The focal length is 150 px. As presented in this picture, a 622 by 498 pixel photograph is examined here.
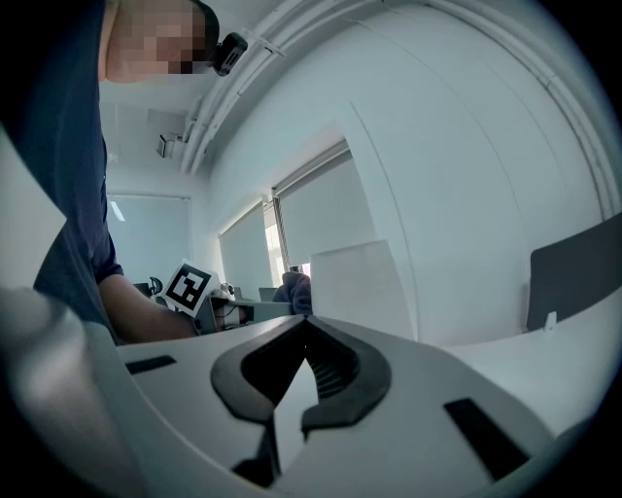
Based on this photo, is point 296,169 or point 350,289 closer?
point 350,289

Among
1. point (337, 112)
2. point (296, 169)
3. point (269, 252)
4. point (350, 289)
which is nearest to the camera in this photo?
point (350, 289)

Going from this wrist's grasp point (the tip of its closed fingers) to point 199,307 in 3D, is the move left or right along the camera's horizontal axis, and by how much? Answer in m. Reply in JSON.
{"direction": "left", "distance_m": 0.128}

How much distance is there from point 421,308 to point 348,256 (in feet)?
1.666

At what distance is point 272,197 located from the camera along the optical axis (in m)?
1.174

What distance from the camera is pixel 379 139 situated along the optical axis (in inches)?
19.28

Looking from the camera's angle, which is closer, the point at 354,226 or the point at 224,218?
the point at 354,226

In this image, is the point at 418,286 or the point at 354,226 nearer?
the point at 418,286

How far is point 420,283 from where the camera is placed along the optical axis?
445 millimetres

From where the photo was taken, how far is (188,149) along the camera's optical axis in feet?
4.396

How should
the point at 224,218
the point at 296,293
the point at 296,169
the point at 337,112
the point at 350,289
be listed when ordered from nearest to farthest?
the point at 350,289, the point at 296,293, the point at 337,112, the point at 296,169, the point at 224,218

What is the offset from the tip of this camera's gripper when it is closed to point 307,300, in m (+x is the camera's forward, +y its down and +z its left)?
(0.108, 0.029, -0.002)

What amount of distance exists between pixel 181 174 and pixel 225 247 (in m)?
1.382

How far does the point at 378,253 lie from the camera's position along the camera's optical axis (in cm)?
16.2

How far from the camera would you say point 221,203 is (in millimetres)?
1556

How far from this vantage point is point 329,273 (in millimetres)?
175

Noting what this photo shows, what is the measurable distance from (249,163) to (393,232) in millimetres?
1244

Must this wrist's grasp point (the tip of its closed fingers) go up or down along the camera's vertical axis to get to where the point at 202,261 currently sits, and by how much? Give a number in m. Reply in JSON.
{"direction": "down", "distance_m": 0.158}

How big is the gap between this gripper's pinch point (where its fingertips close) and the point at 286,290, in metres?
0.126

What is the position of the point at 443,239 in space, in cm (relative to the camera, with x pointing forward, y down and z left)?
(39.3, -2.1, -44.3)

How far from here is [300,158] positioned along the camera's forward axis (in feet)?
2.815

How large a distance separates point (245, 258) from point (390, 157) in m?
1.476

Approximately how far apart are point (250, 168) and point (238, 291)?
128.4 cm

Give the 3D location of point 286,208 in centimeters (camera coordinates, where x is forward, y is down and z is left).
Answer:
(109.7, -28.7, 19.0)

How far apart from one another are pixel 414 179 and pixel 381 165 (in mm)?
138

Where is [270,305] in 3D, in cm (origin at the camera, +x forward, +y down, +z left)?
(19.1, 8.3, 5.6)

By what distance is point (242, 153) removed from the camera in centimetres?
122.0
